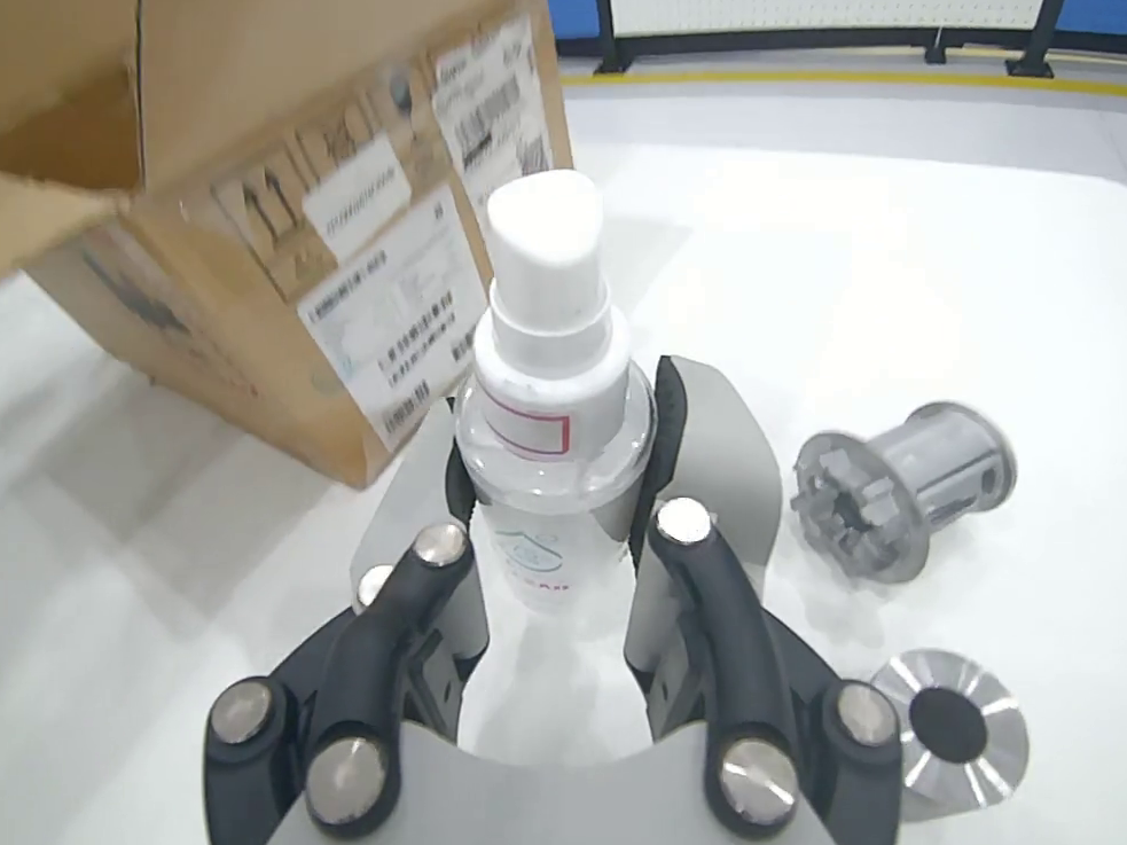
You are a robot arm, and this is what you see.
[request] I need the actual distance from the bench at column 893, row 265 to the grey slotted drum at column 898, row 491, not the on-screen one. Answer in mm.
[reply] 201
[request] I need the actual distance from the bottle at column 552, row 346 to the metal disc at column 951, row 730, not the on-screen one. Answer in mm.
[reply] 147
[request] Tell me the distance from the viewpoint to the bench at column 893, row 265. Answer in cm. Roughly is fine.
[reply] 33
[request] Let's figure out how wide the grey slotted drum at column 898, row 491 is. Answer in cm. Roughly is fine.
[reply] 5
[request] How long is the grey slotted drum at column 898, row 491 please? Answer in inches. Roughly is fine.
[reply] 3
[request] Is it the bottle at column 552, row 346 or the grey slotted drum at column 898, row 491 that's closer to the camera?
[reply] bottle
